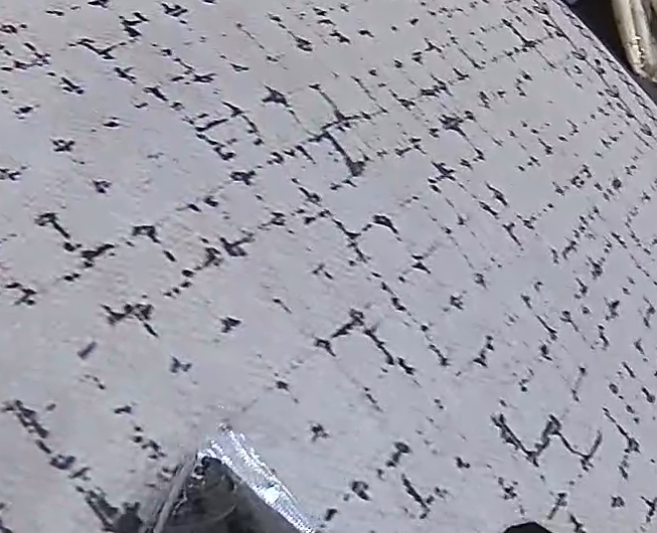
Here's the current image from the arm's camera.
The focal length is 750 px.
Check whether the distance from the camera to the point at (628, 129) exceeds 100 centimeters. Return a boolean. false
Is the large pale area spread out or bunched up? Spread out
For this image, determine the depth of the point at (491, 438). It's roughly 24.4 centimeters from the lens.
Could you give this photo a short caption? Pale cloth with broken dark lines
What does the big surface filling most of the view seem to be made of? Fabric
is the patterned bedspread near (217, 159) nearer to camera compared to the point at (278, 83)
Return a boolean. true
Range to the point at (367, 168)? Depth: 28.4 centimeters.
